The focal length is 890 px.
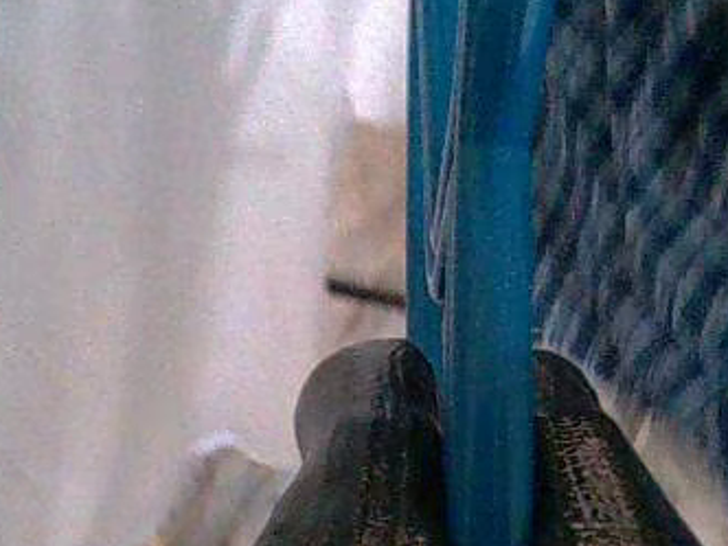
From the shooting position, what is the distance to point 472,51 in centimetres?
7.1

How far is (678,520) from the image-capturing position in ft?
0.216

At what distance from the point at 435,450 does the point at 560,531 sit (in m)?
0.013

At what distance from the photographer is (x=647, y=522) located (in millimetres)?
63

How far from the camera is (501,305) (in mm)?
70

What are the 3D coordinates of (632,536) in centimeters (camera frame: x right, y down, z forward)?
(1.9, 1.9, 6.2)

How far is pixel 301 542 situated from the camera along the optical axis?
0.206ft

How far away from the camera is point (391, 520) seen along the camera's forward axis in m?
0.064

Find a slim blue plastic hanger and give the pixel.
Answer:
(487,163)

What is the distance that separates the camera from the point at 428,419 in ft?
0.247

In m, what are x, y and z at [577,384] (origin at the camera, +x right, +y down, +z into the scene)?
(0.018, 0.010, 0.077)

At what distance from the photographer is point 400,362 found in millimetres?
83

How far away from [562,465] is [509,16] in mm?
34
